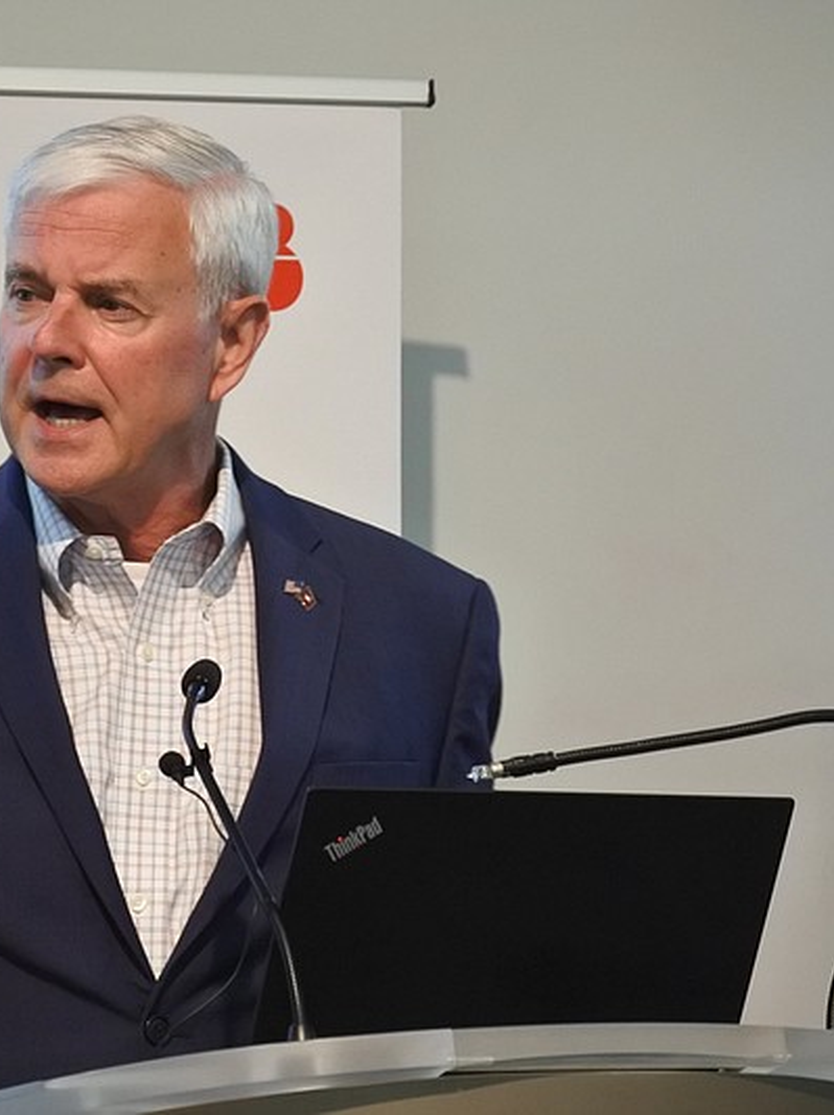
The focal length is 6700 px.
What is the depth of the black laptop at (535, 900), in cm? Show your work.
Edge pixels: (279, 913), (768, 913)
Physical span across the view ≈ 26.2 cm
Span in pixels = 768 - 279 = 489 px
Distance = focal length · physical span / span in pixels = 6700 · 26.2 / 489 = 359.0 cm
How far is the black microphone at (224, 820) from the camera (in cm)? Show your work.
Edge pixels: (197, 660), (293, 1041)
Physical span across the view ≈ 21.2 cm
Span in pixels = √((293 - 197)² + (1041 - 660)²) = 393 px
Distance = focal length · physical span / span in pixels = 6700 · 21.2 / 393 = 361.4 cm
